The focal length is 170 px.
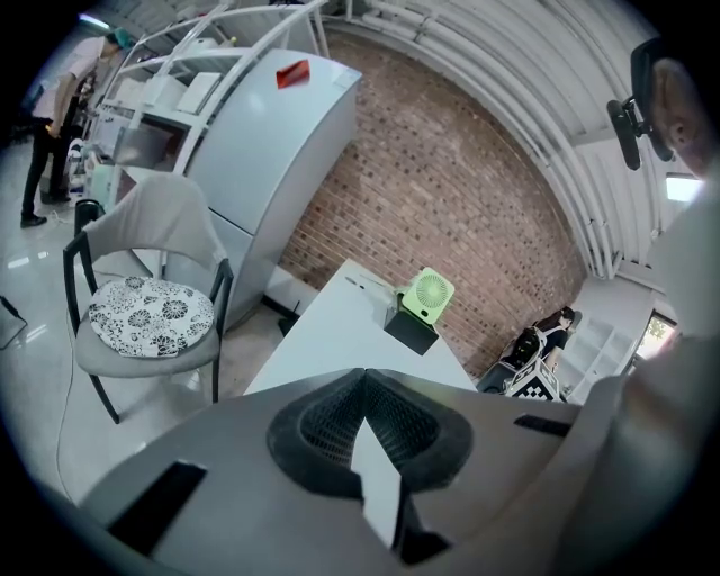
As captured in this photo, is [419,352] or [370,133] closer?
[419,352]

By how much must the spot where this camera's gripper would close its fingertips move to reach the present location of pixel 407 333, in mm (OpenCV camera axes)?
(118, 81, 349)

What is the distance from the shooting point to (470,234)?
1.22m

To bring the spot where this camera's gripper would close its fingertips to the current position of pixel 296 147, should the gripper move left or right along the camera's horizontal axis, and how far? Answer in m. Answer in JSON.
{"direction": "left", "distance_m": 0.265}

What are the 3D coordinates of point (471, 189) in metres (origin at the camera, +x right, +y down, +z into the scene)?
(0.864, -0.763, 1.107)

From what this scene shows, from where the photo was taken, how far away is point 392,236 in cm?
122.9

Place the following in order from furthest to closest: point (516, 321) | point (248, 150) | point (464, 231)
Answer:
point (516, 321)
point (464, 231)
point (248, 150)

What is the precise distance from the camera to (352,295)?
0.57 metres

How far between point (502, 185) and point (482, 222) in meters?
0.41

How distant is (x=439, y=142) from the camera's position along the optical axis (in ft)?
3.26

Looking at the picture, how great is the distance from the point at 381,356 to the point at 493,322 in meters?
1.75

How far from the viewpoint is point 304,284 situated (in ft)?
4.32

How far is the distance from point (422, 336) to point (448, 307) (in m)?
1.14

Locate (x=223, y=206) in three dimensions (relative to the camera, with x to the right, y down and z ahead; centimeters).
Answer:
(-60.8, -34.7, 58.0)

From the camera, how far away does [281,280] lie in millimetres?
1294

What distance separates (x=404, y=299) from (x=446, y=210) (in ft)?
3.32

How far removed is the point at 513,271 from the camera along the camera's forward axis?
1.32 meters

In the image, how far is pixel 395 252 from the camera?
1267 millimetres

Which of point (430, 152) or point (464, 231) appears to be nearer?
point (430, 152)

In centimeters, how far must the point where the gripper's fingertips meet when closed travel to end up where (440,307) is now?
49.7

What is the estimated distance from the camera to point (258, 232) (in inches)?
25.95

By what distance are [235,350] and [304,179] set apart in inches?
40.66

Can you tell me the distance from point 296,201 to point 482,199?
1.39 metres

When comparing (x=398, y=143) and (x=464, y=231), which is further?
(x=464, y=231)

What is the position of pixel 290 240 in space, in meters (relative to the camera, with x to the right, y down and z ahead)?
(-0.547, -0.347, 1.215)

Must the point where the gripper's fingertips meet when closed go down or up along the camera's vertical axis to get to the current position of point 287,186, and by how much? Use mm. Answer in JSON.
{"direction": "up", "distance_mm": 494}

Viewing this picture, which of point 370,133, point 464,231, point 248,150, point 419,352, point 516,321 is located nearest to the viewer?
point 419,352
